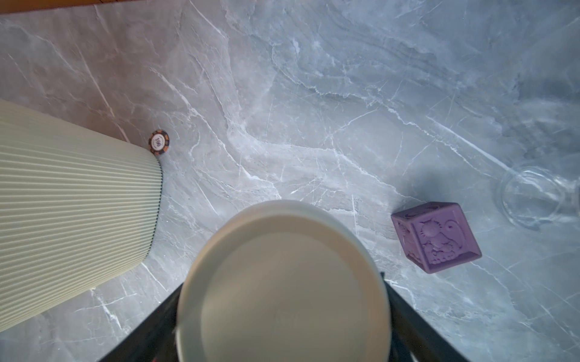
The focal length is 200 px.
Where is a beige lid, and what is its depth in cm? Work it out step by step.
Location: (282, 281)
Edge pixels: (185, 281), (382, 281)
Apparent size = 382 - 185 = 197 px
True size: about 7.3 cm
Distance = focal length * true size / apparent size = 200 * 7.3 / 197 = 7.4 cm
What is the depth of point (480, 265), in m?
0.249
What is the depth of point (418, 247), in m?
0.214
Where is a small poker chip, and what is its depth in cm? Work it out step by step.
Location: (159, 142)
Edge pixels: (156, 130), (162, 154)
Apparent size = sqrt((162 - 156)^2 + (154 - 130)^2) = 25 px
True size: about 4.1 cm
Distance = focal length * true size / apparent size = 200 * 4.1 / 25 = 32.8 cm
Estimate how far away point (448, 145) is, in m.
0.265
